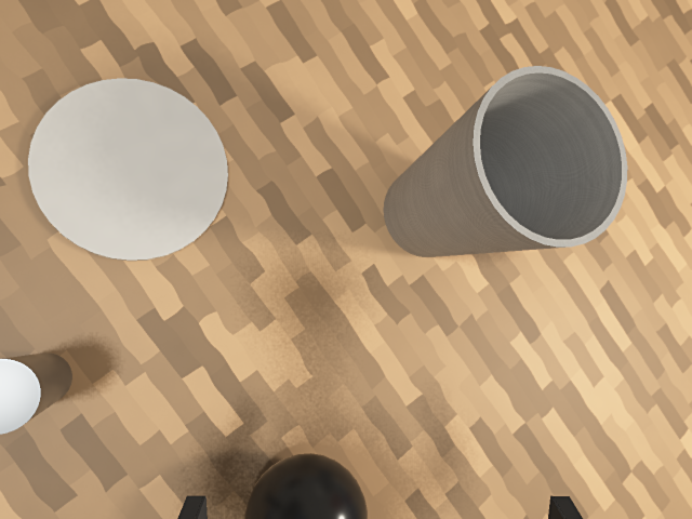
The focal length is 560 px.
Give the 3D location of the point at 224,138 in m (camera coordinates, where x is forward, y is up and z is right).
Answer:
(0.301, 0.064, -0.065)

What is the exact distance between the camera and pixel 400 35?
34.6cm

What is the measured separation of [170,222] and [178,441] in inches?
4.25

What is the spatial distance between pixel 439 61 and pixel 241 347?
213mm

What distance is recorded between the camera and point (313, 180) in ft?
1.032

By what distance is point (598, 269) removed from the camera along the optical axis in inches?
14.67

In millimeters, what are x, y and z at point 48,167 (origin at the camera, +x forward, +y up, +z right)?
(267, 44, -141)

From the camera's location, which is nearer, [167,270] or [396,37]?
[167,270]

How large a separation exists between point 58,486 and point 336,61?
10.32 inches

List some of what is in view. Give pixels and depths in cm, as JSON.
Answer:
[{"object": "coaster", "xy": [128, 169], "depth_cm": 27.9}, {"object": "cylinder", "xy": [30, 387], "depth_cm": 18.4}, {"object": "cup", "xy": [527, 167], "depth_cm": 28.7}, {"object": "ball", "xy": [306, 491], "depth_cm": 24.2}]

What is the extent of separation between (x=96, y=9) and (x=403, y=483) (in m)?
0.298

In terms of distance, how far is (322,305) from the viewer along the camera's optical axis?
307mm

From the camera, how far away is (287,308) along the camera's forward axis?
0.300 meters

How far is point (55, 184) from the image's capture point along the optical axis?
0.876 feet

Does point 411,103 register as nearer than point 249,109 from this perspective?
No

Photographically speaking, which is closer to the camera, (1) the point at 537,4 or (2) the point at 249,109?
(2) the point at 249,109

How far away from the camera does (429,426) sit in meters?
0.318

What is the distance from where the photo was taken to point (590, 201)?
249mm
